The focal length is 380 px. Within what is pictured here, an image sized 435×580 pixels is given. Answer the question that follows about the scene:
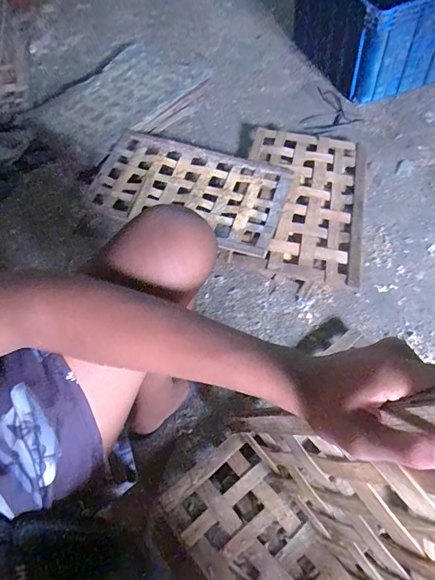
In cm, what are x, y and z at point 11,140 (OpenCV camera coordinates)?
(-64.2, -46.7, 118.6)

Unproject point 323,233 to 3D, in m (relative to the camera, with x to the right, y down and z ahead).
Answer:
(0.273, -0.146, 0.981)

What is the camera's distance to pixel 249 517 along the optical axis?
0.670 m

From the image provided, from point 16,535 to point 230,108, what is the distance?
1282 millimetres

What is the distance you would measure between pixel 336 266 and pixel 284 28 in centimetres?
111.6

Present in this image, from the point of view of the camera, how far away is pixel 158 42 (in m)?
1.476

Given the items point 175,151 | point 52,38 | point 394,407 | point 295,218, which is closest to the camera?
point 394,407

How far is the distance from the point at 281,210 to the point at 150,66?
762 mm

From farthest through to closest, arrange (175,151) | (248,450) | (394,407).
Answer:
(175,151), (248,450), (394,407)

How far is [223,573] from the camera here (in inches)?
24.46

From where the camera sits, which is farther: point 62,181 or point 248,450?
point 62,181

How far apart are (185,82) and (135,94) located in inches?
7.14

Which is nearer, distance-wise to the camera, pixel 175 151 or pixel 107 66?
pixel 175 151

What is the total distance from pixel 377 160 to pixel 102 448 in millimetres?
1107

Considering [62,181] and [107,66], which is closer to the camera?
[62,181]

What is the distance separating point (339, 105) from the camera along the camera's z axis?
130.6cm

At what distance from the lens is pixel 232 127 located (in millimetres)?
1241

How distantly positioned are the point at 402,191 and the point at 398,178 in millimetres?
56

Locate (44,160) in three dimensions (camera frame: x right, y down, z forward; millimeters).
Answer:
(-543, -408, 1196)

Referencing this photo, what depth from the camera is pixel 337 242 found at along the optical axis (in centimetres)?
96.5

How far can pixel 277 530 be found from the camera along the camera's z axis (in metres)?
0.651

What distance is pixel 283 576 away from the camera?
0.615 m

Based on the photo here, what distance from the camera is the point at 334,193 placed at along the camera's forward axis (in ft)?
3.477
